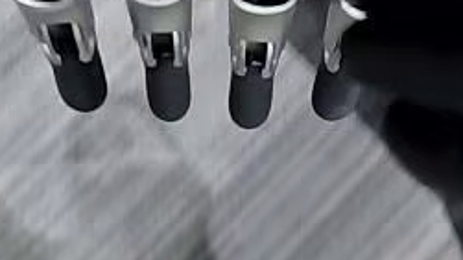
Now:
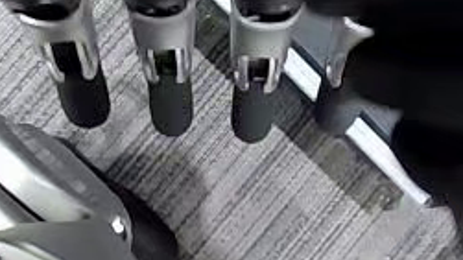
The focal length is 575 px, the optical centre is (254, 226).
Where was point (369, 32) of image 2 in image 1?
on the gripper
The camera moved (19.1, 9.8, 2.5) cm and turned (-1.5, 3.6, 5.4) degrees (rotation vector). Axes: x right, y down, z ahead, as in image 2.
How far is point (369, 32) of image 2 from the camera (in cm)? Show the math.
Match in image 1: it moves with the camera, so can't triangulate
Depth by eye ≈ 7.0 cm
